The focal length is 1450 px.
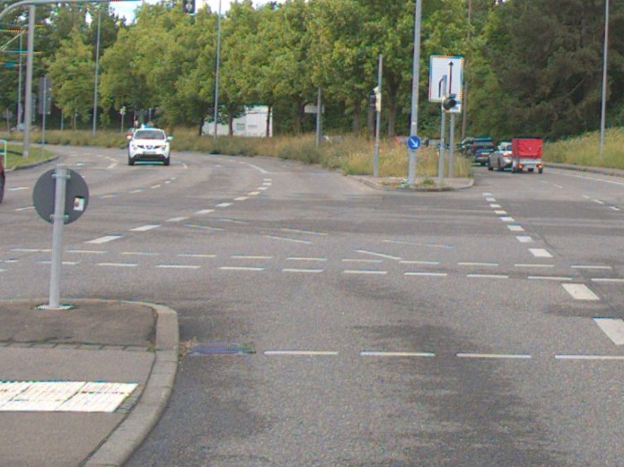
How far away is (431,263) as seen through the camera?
17.6m

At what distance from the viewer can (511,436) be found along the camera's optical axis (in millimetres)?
7518

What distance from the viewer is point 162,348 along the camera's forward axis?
33.8 ft

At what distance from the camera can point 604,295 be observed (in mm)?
13951

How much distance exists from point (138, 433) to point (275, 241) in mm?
13923

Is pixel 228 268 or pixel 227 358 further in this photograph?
pixel 228 268

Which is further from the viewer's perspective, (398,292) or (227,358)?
(398,292)

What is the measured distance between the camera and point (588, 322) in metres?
11.9

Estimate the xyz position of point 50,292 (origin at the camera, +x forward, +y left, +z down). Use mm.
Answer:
(13802, 2377, 511)

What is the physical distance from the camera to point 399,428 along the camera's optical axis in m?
7.65

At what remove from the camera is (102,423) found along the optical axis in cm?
763

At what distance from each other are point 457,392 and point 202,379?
1.66 m

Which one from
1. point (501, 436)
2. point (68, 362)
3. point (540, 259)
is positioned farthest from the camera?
point (540, 259)

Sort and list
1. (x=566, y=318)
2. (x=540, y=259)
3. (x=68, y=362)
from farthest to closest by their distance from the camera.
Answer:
(x=540, y=259)
(x=566, y=318)
(x=68, y=362)

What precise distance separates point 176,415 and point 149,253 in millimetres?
10893

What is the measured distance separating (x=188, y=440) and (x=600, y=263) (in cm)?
1121

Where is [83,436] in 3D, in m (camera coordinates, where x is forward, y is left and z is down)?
(7.28, 1.09, 0.93)

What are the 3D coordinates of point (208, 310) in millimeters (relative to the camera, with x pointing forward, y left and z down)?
(12417, 852, 608)

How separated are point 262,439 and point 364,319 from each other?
14.7 ft

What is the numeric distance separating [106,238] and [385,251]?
419 centimetres

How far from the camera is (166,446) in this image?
7.27 m

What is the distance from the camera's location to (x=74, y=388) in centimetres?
860

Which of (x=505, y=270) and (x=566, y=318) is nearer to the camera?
(x=566, y=318)
